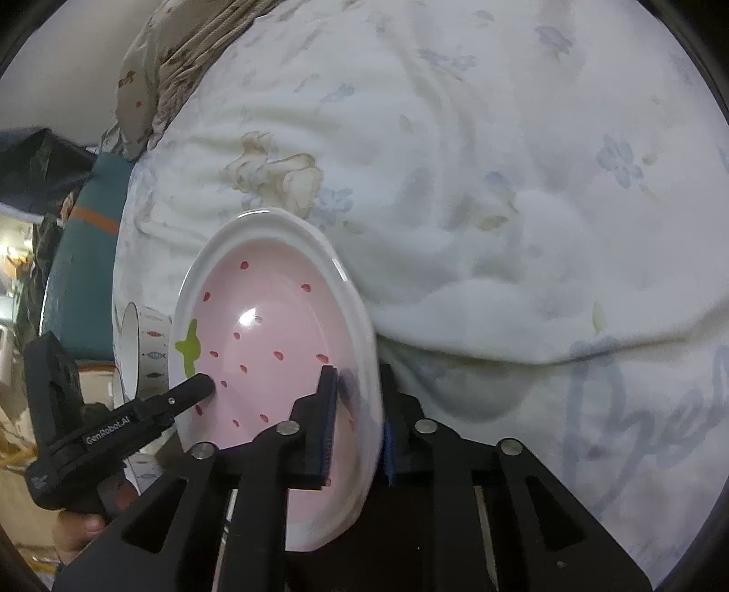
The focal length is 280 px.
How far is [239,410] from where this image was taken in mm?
171

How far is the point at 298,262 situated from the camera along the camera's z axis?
0.445ft

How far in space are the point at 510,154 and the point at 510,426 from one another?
3.86 inches

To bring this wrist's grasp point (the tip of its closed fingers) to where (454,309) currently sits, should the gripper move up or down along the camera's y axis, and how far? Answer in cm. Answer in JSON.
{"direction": "up", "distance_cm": 3.4}

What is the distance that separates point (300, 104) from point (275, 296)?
12.9 centimetres

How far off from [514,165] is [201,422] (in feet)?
0.789

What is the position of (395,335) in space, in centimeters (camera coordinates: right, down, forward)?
(1.6, 1.2, 10.9)

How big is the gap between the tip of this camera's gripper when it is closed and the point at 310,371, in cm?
2.5

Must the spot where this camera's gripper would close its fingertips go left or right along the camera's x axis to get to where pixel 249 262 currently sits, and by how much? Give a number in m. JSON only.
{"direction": "left", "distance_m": 0.065}

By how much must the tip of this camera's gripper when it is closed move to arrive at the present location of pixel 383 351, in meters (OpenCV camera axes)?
(0.011, -0.016, -0.012)

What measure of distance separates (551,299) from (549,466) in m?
0.057

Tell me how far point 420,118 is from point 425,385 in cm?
11.4

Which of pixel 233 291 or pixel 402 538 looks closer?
pixel 402 538

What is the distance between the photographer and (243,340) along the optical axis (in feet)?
0.579

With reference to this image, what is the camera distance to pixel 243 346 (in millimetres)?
176

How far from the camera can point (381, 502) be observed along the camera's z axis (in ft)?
0.362

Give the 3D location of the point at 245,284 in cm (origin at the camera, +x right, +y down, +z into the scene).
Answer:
(-7.0, -1.2, 17.3)

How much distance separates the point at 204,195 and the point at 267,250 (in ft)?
0.540

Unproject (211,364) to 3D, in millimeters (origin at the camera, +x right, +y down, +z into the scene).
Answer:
(-108, 46, 190)

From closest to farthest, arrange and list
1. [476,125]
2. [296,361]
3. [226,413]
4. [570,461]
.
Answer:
[570,461], [476,125], [296,361], [226,413]

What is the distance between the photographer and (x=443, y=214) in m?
0.097

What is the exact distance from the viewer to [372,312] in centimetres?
11.6

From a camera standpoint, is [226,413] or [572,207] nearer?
[572,207]

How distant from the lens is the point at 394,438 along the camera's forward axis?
7.4 cm

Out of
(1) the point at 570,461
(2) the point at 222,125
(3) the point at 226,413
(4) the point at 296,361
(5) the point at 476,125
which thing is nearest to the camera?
(1) the point at 570,461

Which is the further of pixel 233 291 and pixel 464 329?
pixel 233 291

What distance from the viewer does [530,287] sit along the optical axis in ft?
0.256
